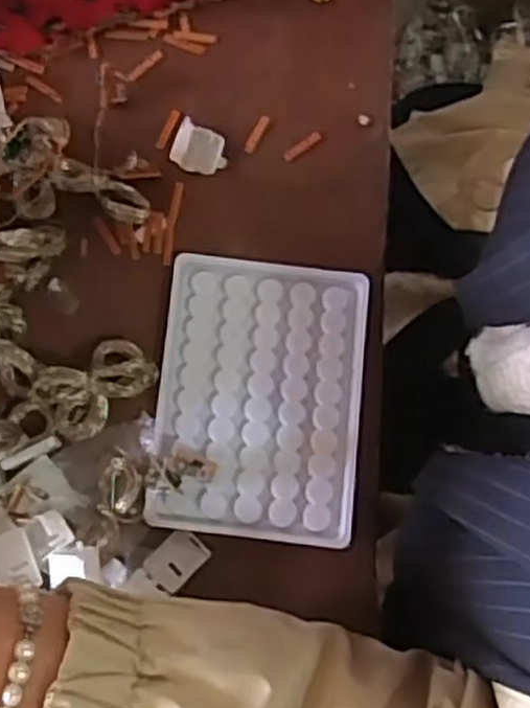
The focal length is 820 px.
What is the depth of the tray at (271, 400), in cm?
38.8
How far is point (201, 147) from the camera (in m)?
0.41
